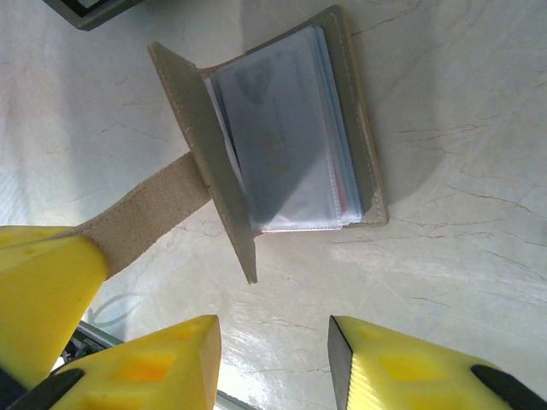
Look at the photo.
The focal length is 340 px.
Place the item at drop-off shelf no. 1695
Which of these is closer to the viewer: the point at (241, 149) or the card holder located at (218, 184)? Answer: card holder located at (218, 184)
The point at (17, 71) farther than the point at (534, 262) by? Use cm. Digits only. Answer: 20.1
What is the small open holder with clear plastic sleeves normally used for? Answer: Keeping cards together
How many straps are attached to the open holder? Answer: One
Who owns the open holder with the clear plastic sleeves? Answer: Can't tell from the photo
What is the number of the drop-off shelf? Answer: 1695
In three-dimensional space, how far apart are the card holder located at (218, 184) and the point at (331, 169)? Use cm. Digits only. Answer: 5.5
